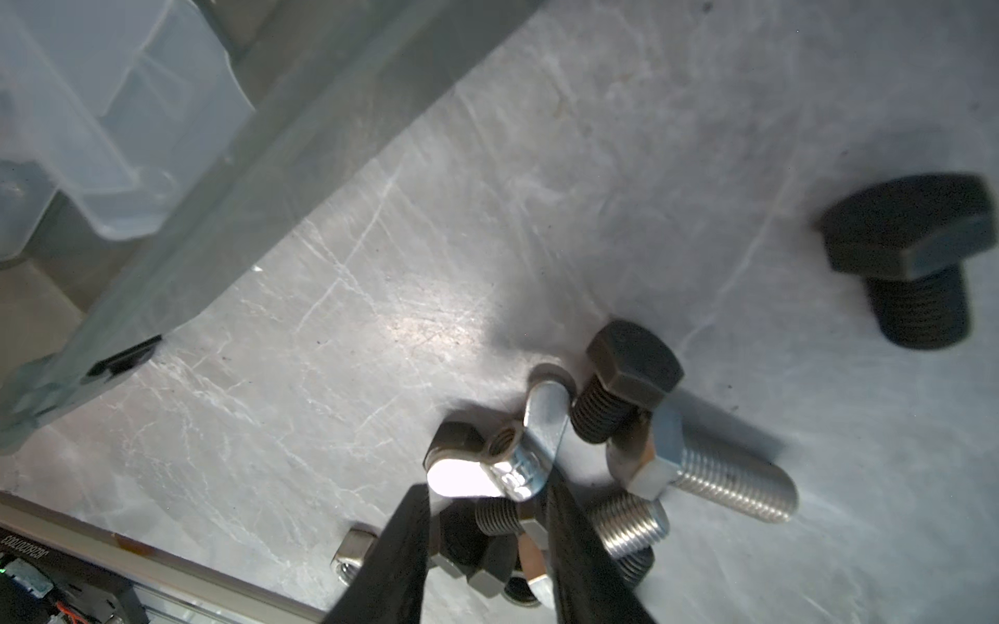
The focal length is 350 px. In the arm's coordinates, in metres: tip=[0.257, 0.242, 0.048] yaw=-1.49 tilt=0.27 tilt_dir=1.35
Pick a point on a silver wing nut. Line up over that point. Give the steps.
Silver wing nut: at (487, 469)
Where the gripper would land: (500, 449)
Gap right in the image ~ -0.005 m
Gap up in the image ~ -0.008 m
Image right, in the arm's axes = (cos(yaw), sin(yaw)) = (cos(-1.49), sin(-1.49)) = (0.081, -0.997)
Image up, in the arm's axes = (-sin(yaw), cos(yaw)) = (0.997, 0.081)
Move = gap right * image right + gap up * image up = -0.005 * (0.081, -0.997) + (-0.008) * (0.997, 0.081) = (-0.008, 0.004) m
Target = tip + move = (0.257, 0.242) + (-0.008, 0.004) = (0.249, 0.246) m
Distance to move = sqrt((-0.008)**2 + 0.004**2) = 0.009 m
Already lined up (within 0.02 m)? 0.009 < 0.02, so yes
